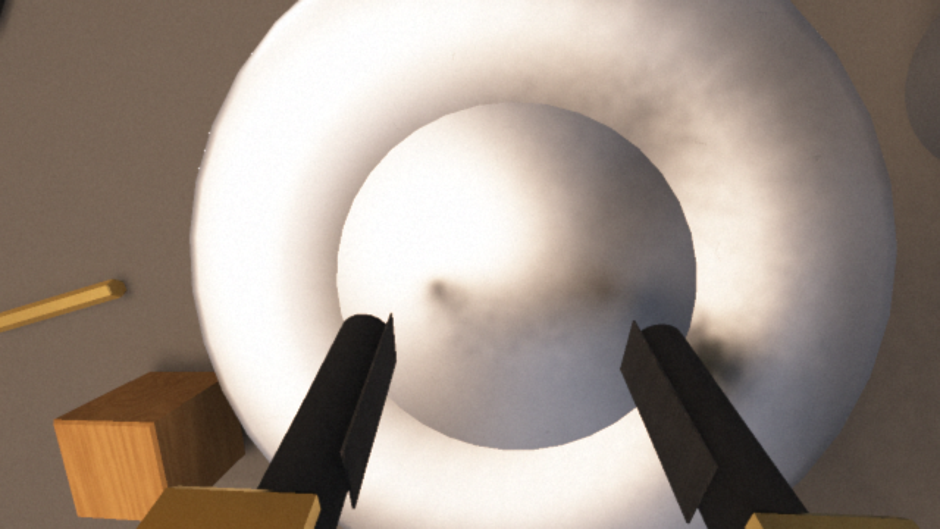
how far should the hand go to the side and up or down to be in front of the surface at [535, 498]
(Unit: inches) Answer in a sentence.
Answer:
The in-plane displacement between the gripper axis and the surface at [535, 498] amounts to 0.6 in right and 3.2 in down.
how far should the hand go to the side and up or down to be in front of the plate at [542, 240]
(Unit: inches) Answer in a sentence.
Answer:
The in-plane displacement between the gripper axis and the plate at [542, 240] amounts to 0.5 in right and 0.5 in up.
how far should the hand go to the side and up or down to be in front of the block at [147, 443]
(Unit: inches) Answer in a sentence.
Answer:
The in-plane displacement between the gripper axis and the block at [147, 443] amounts to 4.7 in left and 1.8 in down.
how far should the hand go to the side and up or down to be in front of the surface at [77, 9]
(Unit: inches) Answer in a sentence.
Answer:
The in-plane displacement between the gripper axis and the surface at [77, 9] amounts to 6.3 in left and 3.3 in up.
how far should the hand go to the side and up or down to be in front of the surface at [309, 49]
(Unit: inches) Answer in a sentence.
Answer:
The in-plane displacement between the gripper axis and the surface at [309, 49] amounts to 2.5 in left and 2.8 in up.
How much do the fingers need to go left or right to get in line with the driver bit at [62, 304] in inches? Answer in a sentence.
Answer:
Measured left/right from the fingertips, the driver bit at [62, 304] sits 7.2 in left.
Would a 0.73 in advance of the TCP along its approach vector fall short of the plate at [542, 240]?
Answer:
yes
